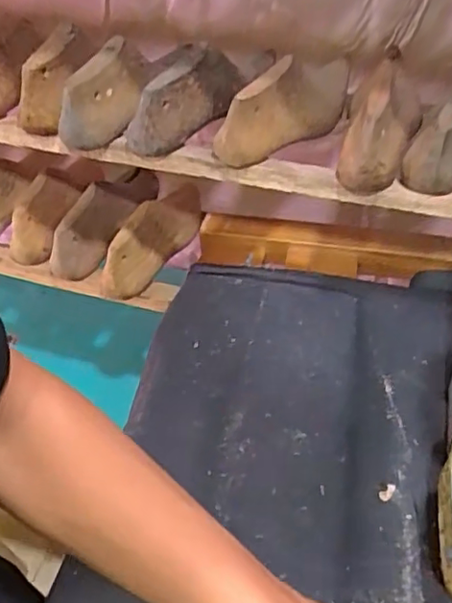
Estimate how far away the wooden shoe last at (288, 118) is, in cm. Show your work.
Endpoints: (213, 139), (348, 81)
Real size ≈ 15.5 cm
Size in the image = √((348 − 213)² + (139 − 81)²) = 147 px
Focal length ≈ 600 px
Distance from the camera = focal length × real size / size in the image = 600 × 15.5 / 147 = 63.3 cm
